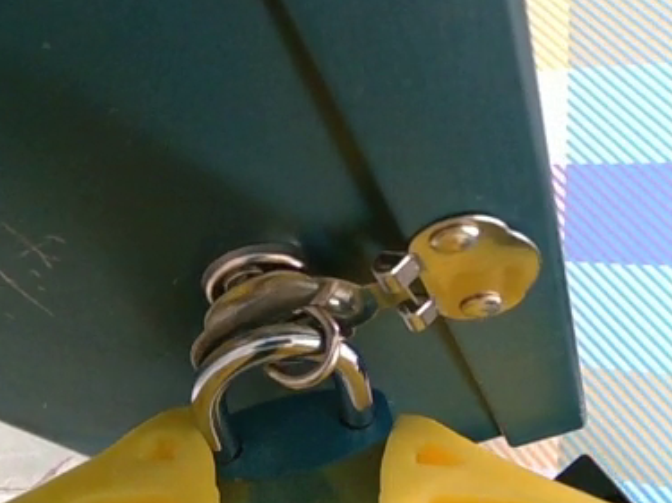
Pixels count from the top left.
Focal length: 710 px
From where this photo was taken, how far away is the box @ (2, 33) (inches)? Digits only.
2.0

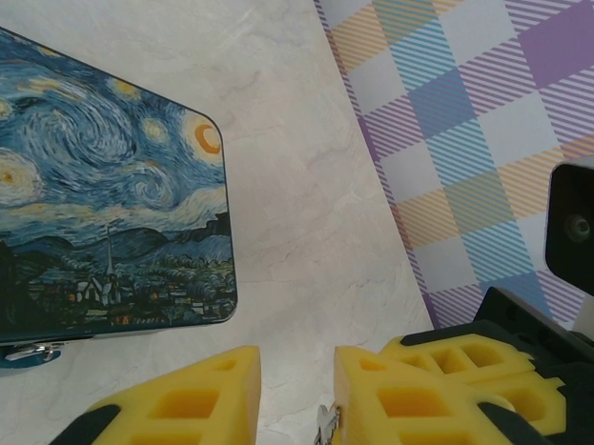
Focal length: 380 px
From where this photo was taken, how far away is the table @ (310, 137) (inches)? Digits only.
19.3

